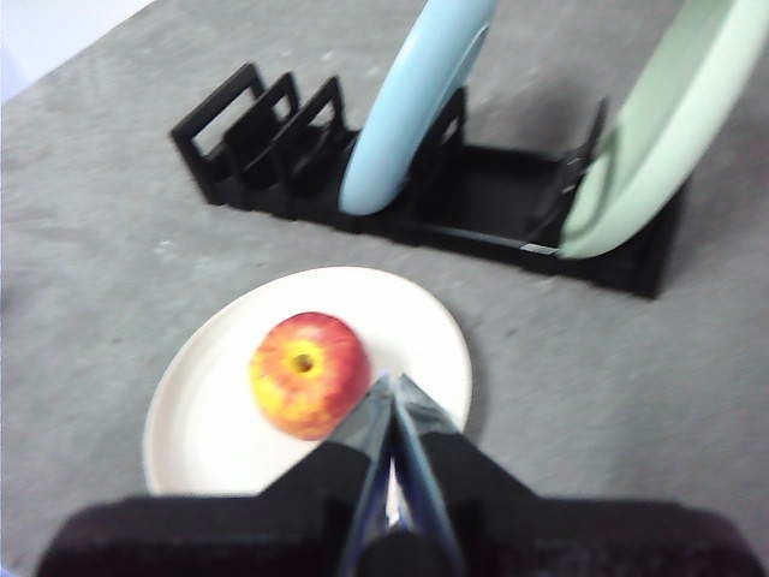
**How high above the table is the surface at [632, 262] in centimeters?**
2.4 centimeters.

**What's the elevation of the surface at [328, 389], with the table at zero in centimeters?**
5.9 centimeters.

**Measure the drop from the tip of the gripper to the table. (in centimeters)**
18.7 centimeters.

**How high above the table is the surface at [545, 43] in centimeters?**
0.0 centimeters.

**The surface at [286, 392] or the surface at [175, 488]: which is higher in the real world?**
The surface at [286, 392].

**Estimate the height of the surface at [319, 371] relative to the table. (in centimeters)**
6.2 centimeters.

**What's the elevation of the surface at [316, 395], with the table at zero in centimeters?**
6.0 centimeters.

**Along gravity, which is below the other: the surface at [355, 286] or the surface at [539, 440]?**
The surface at [539, 440].

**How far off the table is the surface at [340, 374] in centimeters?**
5.9 centimeters.

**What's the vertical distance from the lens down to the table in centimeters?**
30.4 centimeters.

